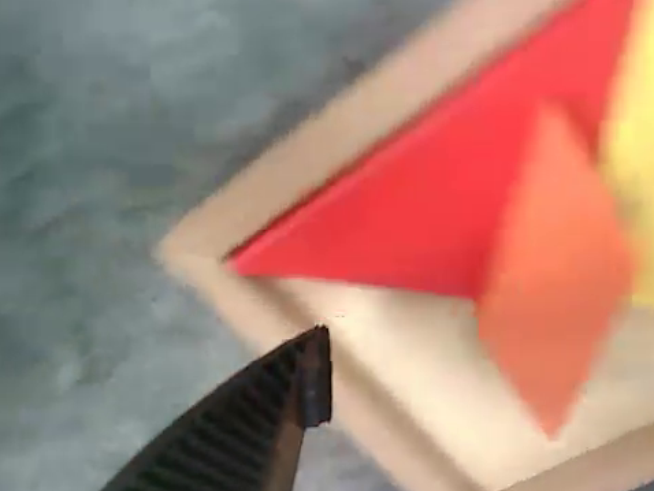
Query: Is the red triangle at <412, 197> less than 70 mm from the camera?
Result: No.
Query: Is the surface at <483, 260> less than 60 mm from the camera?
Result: No.
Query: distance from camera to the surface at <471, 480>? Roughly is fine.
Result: About 167 mm.
